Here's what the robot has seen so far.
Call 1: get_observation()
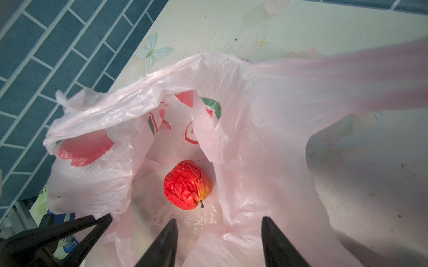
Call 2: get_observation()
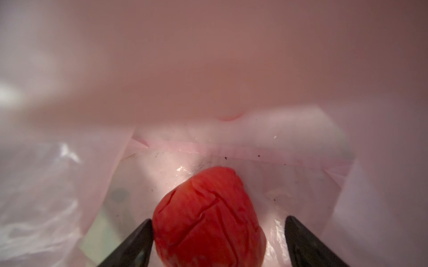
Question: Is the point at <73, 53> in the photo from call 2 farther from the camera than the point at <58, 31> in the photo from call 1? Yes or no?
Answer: no

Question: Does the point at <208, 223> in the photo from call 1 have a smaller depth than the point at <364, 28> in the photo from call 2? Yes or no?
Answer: no

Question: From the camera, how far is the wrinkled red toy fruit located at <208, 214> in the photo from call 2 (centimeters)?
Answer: 8.6

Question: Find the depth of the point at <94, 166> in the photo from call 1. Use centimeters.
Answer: 16.6

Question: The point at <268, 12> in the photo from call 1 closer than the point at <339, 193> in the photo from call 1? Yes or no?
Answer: no

